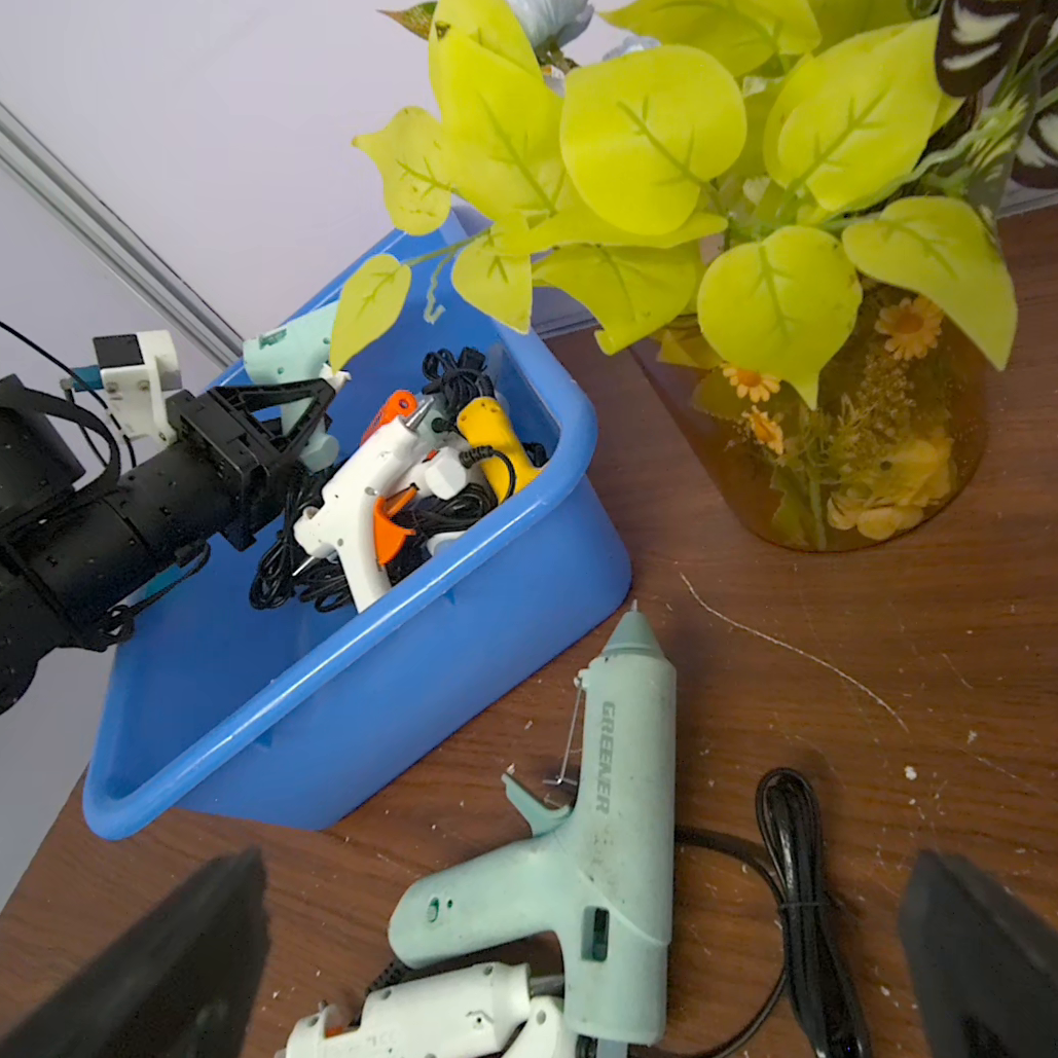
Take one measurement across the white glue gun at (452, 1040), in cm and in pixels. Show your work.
True size ≈ 12.5 cm
Edge pixels: (288, 1040), (576, 1040)
Size in the image = 576 - 288 = 288 px
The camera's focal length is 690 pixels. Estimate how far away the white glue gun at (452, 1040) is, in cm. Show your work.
Depth = focal length * true size / size in the image = 690 * 12.5 / 288 = 29.9 cm
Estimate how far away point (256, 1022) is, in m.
0.381
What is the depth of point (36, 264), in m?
0.668
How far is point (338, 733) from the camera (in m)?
0.363
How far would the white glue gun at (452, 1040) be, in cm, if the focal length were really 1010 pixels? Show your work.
Depth = focal length * true size / size in the image = 1010 * 12.5 / 288 = 43.8 cm
